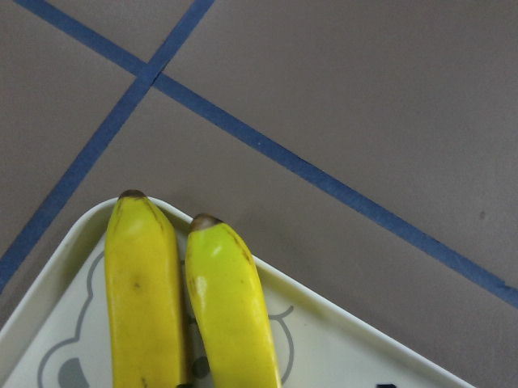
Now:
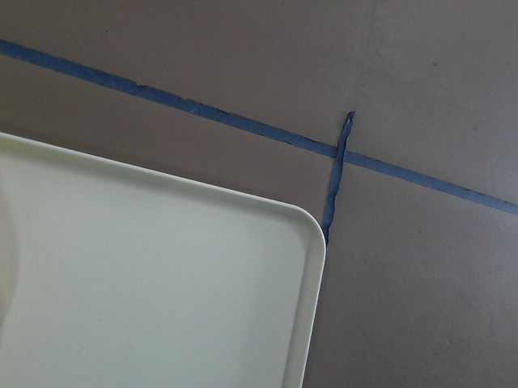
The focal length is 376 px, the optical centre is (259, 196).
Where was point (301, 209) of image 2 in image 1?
out of view
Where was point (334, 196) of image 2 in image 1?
out of view
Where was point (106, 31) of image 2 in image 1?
[486, 214]
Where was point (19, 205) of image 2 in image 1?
out of view
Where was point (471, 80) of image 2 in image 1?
out of view
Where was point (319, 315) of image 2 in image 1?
out of view
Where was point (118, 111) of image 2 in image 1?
[483, 317]
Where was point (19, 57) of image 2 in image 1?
[390, 228]
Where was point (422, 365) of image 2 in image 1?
out of view
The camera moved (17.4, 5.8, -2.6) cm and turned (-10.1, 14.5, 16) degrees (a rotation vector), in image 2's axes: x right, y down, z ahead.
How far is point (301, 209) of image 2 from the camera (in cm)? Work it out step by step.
In image 1: out of view, so can't triangulate
Depth by eye ≈ 28.9 cm
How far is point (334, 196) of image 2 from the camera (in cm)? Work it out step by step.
In image 1: out of view, so can't triangulate
Depth by eye ≈ 31.1 cm
